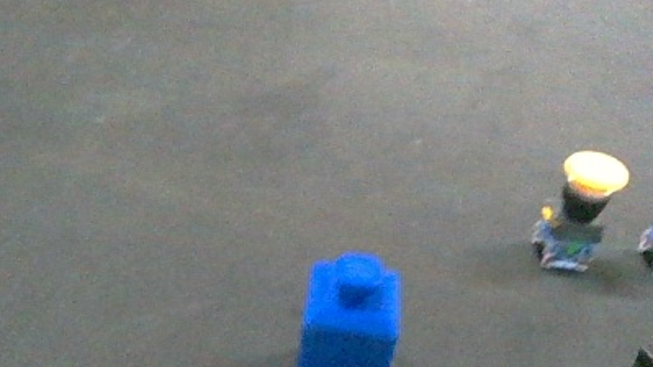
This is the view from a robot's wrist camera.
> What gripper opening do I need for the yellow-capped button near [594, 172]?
39 millimeters
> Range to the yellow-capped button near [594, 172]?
426 millimeters
